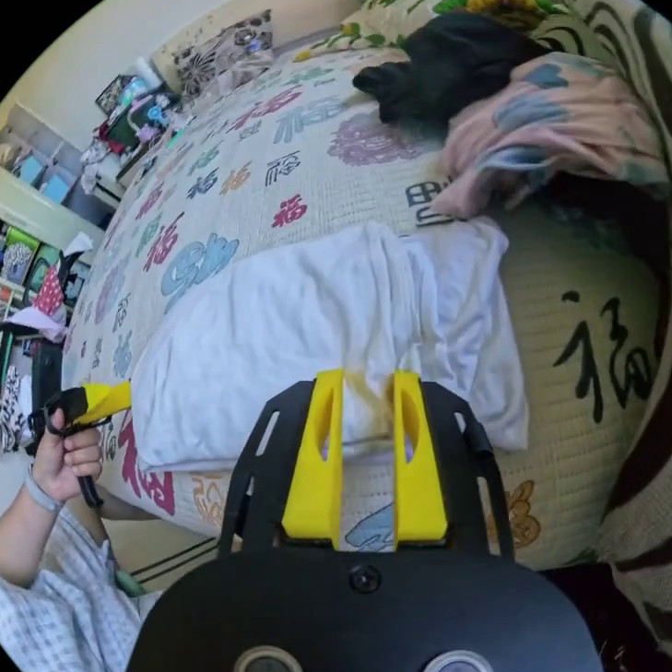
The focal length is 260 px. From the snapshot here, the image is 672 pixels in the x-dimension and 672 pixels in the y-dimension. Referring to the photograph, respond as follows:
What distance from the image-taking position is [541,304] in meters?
0.178

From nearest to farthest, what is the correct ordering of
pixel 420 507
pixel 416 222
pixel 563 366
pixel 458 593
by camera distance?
pixel 458 593 < pixel 420 507 < pixel 563 366 < pixel 416 222

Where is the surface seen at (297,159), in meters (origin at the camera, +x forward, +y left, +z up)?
(0.392, 0.071, 0.301)

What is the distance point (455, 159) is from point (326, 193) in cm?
17.0

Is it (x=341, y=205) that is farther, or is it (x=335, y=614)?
(x=341, y=205)

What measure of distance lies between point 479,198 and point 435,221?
59 mm

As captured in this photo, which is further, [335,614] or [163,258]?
[163,258]

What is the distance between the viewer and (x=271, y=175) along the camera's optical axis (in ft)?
1.309

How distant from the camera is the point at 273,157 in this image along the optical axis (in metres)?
0.424

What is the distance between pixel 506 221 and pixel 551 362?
14.4 cm

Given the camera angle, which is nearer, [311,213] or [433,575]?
[433,575]

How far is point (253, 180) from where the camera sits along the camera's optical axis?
0.417 m

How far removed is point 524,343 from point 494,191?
0.150 meters

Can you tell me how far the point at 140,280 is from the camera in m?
0.478

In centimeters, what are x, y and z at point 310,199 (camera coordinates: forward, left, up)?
(33.9, 3.8, 18.9)

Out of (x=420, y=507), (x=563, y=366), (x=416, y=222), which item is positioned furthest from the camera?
(x=416, y=222)

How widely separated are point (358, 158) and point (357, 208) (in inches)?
4.47

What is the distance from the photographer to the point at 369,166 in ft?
1.075

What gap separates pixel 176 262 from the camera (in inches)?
16.67

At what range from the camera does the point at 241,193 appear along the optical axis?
41.5cm

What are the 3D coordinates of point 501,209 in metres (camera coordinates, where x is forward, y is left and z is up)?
(0.217, -0.162, 0.136)

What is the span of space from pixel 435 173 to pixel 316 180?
165 millimetres

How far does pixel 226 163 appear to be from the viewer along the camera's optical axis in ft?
1.635
